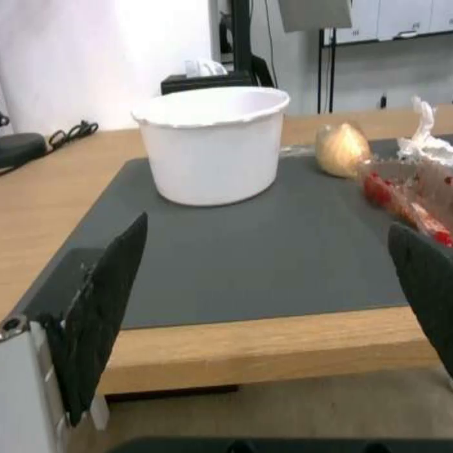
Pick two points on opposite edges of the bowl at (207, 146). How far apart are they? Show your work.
Real size ≈ 18.4 cm
Edge pixels: (147, 154), (280, 138)
Apparent size = sqrt((280 - 147)^2 + (154 - 138)^2) = 134 px
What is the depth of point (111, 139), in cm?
75.7
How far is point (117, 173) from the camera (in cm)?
57.6
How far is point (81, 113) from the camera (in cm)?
83.0
